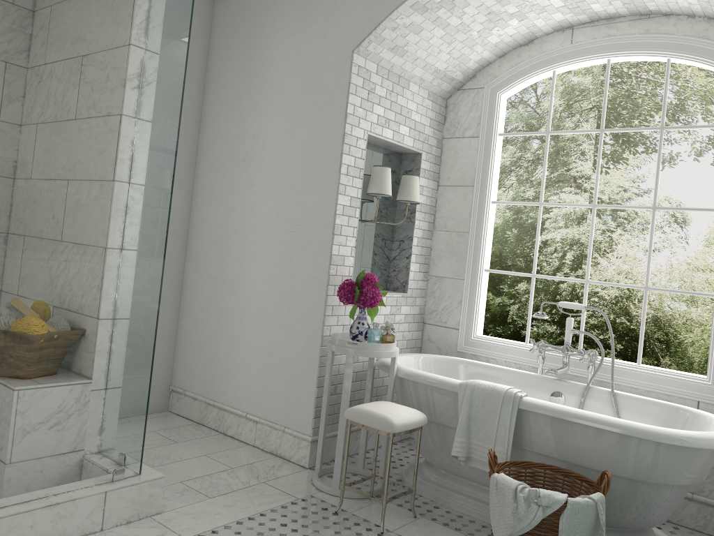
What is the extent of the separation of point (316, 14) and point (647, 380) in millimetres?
3273

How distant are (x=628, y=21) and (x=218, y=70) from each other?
3041 mm

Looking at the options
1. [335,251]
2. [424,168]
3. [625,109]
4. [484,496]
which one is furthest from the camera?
[625,109]

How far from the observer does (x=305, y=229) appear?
4.21 metres

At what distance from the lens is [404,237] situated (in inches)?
190

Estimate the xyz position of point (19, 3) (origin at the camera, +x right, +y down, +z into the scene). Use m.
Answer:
(-1.38, -0.98, 2.53)

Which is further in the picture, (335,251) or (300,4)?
(300,4)

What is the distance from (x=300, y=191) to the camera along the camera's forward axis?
4.27 m

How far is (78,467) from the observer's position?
2.87 meters

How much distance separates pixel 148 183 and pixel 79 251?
47cm

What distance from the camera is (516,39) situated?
14.9 ft

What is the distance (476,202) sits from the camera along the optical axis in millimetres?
4757

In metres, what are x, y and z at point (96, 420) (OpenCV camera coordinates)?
(-1.23, 0.84, 2.93)

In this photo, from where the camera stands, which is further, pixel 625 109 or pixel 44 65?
pixel 625 109

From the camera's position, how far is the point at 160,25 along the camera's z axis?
3038 millimetres

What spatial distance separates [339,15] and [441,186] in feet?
5.13

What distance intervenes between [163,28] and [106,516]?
2.37m

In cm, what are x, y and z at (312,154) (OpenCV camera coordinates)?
(-30, -60, 422)

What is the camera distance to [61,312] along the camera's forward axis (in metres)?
2.76

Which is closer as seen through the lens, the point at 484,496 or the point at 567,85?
the point at 484,496

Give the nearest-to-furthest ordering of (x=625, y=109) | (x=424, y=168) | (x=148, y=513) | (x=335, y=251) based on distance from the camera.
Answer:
(x=148, y=513) < (x=335, y=251) < (x=424, y=168) < (x=625, y=109)

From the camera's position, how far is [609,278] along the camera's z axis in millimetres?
9018

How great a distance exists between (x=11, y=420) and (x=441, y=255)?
10.5 feet
